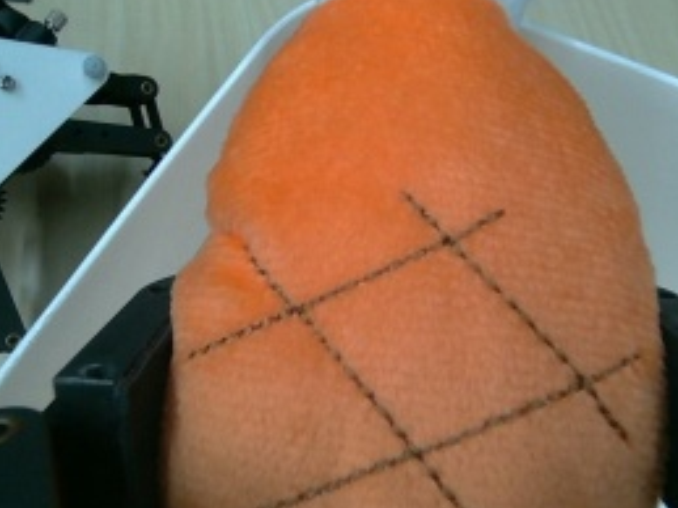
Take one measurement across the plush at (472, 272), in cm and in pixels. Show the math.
Real span ≈ 6.3 cm
Opposite edges: (184, 272), (650, 272)
Apparent span = 650 - 184 = 466 px
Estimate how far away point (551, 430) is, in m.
0.066
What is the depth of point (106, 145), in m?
0.233
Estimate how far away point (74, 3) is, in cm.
32.5
